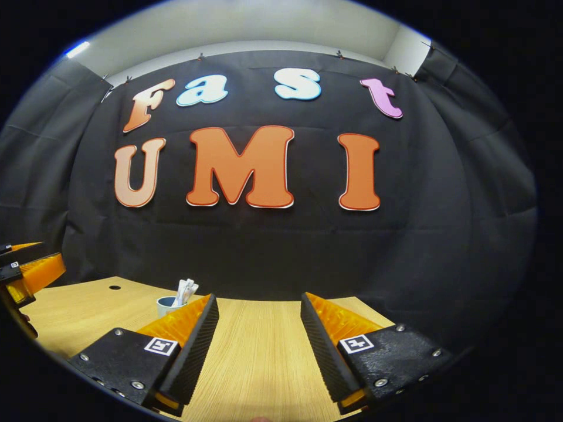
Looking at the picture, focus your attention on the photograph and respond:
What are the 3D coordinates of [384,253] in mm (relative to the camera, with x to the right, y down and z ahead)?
(401, 178, 632)

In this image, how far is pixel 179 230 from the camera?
0.590 metres

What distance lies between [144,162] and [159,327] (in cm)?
75.4

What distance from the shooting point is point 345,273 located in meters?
0.626

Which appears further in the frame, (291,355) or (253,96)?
(253,96)

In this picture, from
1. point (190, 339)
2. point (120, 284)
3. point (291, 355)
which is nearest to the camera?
point (190, 339)

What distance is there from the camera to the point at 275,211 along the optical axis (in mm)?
606

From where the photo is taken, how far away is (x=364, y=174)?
2.029ft

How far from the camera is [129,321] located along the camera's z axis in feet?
0.929

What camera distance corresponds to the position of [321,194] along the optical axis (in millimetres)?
613

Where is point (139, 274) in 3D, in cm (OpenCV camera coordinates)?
(-58.3, 30.1, 57.8)

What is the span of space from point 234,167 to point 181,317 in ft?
1.849

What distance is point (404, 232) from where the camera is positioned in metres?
0.635

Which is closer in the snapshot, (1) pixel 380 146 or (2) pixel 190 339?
(2) pixel 190 339

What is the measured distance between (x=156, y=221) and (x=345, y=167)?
0.716 meters

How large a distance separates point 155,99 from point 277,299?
1.108 meters

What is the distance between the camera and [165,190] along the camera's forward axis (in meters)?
0.583
